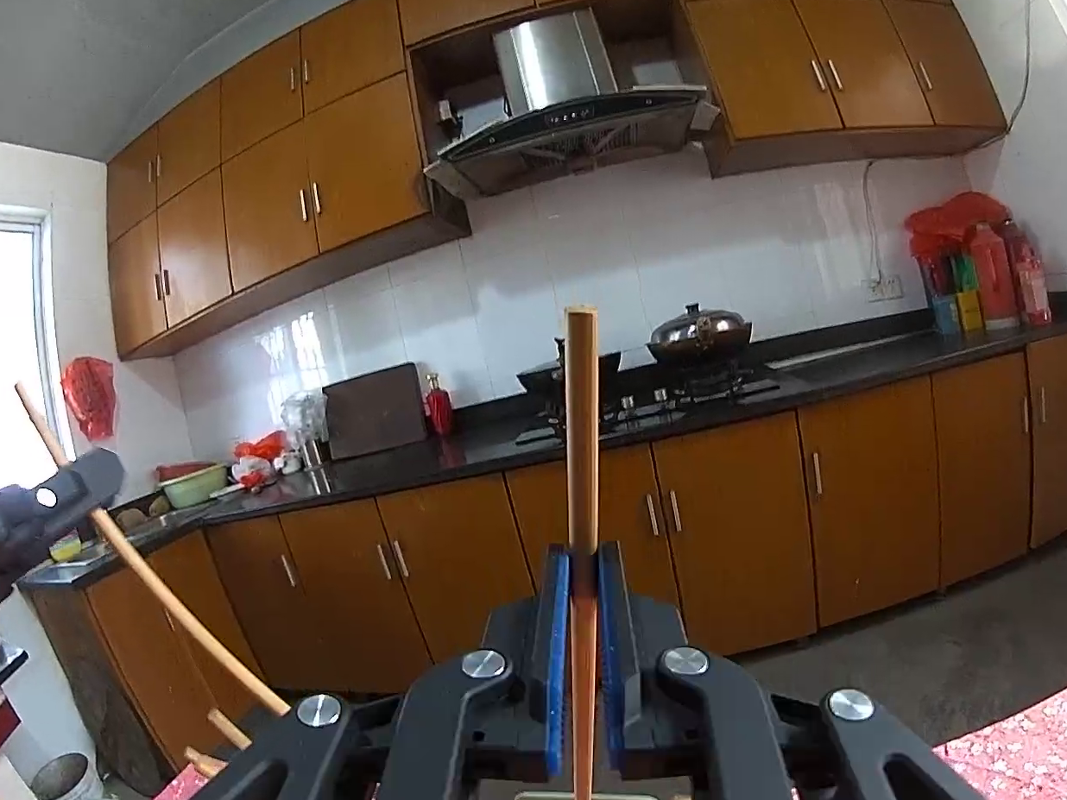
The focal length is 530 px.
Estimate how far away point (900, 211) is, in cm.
166.1
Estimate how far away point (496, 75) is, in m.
1.699
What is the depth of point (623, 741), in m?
0.065
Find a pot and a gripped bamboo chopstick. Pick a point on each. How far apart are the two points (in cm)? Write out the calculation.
Pot: pixel (702, 333), depth ≈ 143.9 cm
Gripped bamboo chopstick: pixel (582, 322), depth ≈ 10.2 cm
Offset across the image ≈ 40.3 cm
Depth offset = 143.9 − 10.2 = 133.7 cm
Total distance = √(offset across the image² + depth offset²) = √(40.3² + 133.7²) = 139.6 cm
